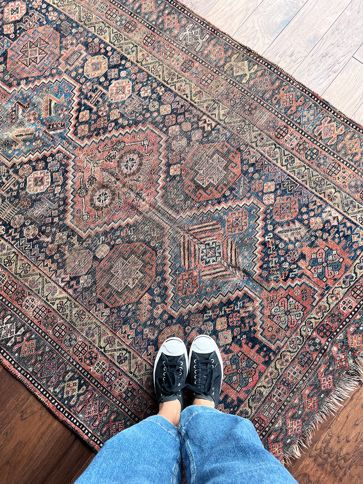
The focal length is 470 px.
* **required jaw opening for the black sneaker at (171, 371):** 0.11 meters.
